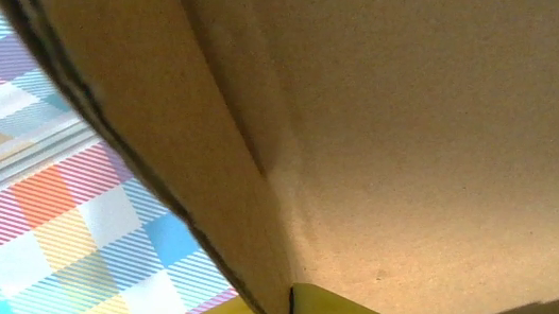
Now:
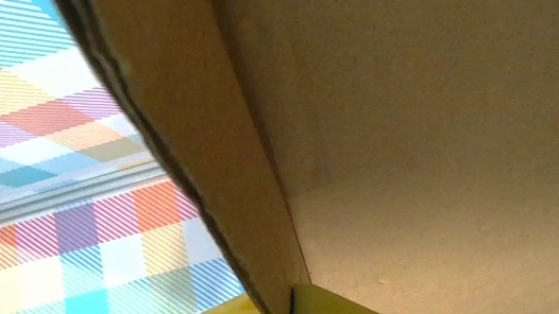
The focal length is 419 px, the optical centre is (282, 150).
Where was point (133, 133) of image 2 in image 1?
out of view
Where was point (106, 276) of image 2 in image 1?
[4, 286]
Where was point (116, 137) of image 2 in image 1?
out of view
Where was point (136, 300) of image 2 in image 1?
[47, 301]
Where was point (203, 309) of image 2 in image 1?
[125, 288]
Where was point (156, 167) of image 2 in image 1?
[32, 154]
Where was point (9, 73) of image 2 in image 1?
out of view
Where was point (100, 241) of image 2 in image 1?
out of view
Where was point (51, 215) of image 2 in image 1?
out of view
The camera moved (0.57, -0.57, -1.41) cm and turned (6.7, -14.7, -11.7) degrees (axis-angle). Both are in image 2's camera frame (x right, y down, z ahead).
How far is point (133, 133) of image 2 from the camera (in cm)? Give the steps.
In image 1: out of view, so can't triangulate
Depth ~ 67.9 cm
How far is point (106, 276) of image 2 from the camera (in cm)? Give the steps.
In image 1: (4, 286)
Lens distortion: small
Corrected for the turn = (4, 286) rotated by (-6.7, 14.7, 11.7) degrees = (108, 276)
Shift in x = 108 - 106 = 2 px, too small to triangulate
Depth ~ 81.2 cm
